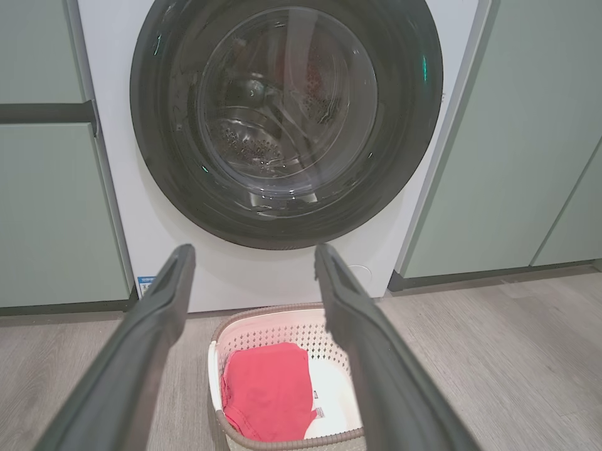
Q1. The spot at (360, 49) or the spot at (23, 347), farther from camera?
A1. the spot at (23, 347)

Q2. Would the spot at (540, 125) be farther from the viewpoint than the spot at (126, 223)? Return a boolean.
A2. true

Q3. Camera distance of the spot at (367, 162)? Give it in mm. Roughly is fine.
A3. 569 mm

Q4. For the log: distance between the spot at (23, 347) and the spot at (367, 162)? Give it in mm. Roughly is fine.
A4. 839 mm

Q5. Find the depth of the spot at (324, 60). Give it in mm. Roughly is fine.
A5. 501 mm

